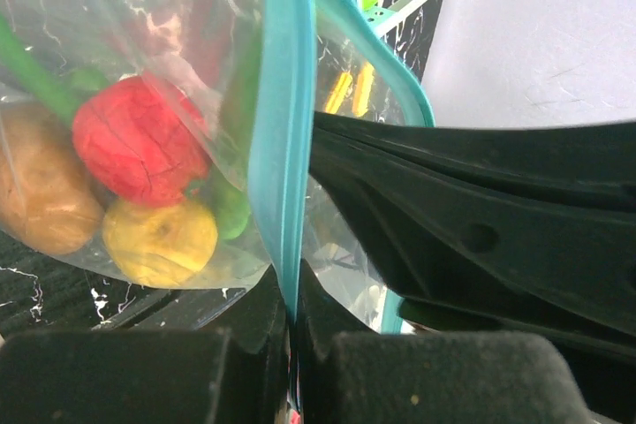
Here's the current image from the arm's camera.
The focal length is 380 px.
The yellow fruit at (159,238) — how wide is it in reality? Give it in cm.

~6.6 cm

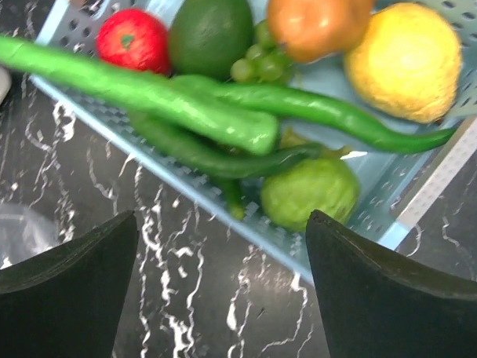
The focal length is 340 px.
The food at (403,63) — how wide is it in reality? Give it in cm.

~7.4 cm

